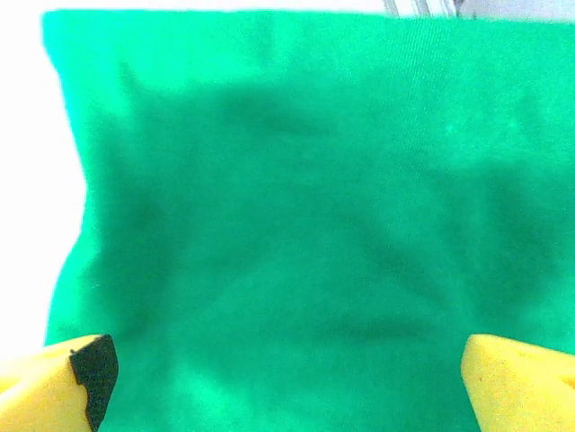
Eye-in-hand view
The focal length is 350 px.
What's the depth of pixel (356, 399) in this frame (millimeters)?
About 135 millimeters.
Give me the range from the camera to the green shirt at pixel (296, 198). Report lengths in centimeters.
About 13.9 centimeters.
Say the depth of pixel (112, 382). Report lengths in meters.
About 0.094 meters.
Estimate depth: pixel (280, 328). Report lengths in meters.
About 0.139 meters.
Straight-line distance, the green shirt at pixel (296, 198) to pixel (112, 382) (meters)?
About 0.085 meters.
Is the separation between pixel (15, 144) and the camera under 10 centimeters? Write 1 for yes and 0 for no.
0
